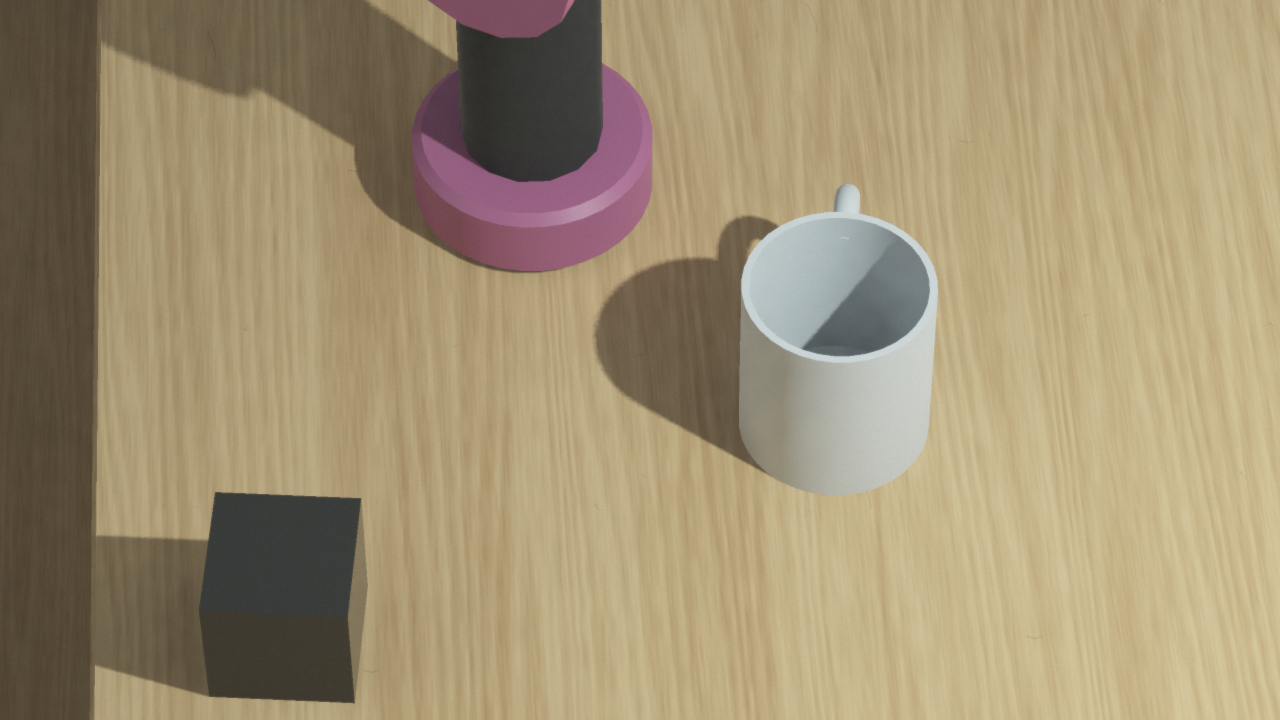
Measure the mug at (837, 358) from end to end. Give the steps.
Physical span: about 12.1 cm
Endpoints: (835, 494), (841, 185)
Apparent span = sqrt((841 - 835)^2 + (494 - 185)^2) = 309 px
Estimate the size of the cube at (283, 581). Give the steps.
Physical span: about 7.7 cm
Endpoints: (279, 699), (287, 495)
Apparent span = sqrt((287 - 279)^2 + (699 - 495)^2) = 204 px
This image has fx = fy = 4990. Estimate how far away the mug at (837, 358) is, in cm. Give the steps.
Depth = focal length * physical span / apparent span = 4990 * 12.1 / 309 = 195.4 cm
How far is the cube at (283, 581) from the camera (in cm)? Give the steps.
Depth = focal length * physical span / apparent span = 4990 * 7.7 / 204 = 188.3 cm
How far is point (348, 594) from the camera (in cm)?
184.5
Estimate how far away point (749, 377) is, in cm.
192.1
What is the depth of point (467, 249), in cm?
201.1
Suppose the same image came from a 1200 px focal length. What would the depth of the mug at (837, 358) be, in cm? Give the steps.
Depth = focal length * physical span / apparent span = 1200 * 12.1 / 309 = 47.0 cm
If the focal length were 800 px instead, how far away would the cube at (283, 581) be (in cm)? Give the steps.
Depth = focal length * physical span / apparent span = 800 * 7.7 / 204 = 30.2 cm
